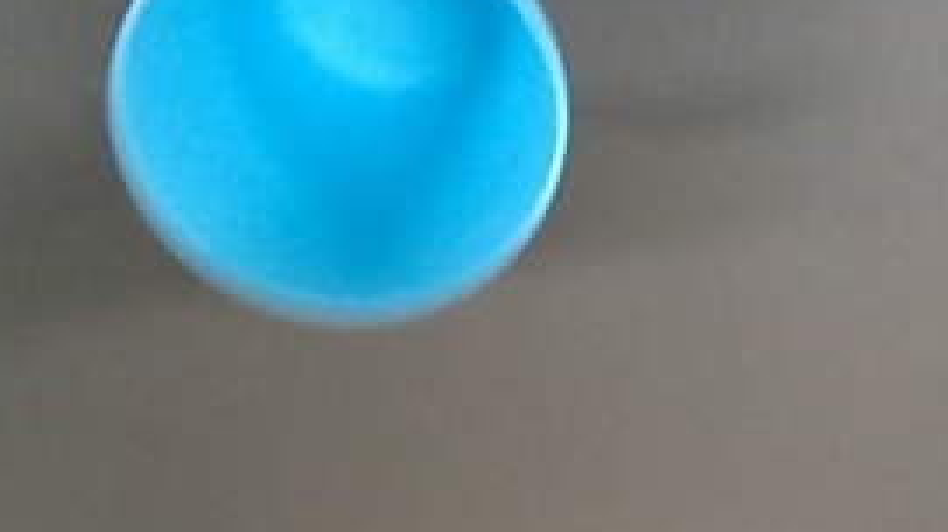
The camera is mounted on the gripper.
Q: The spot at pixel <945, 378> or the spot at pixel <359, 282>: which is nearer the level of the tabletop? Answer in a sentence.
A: The spot at pixel <945, 378> is lower.
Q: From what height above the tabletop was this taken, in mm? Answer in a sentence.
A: It's 292 mm up.
